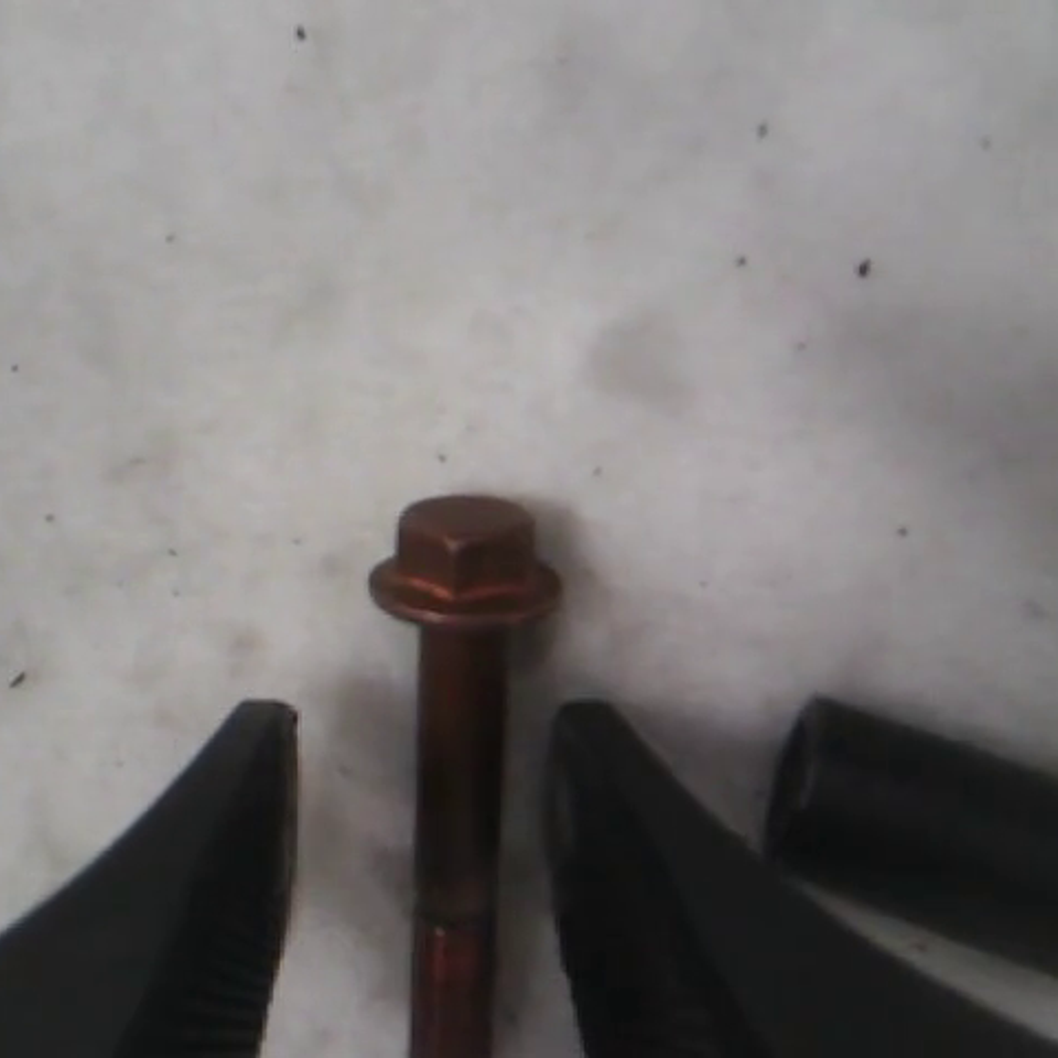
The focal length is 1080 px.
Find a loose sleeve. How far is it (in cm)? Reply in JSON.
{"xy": [959, 847], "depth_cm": 9.8}
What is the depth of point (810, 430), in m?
0.11
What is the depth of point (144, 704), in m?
0.14
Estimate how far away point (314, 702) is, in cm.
13.1
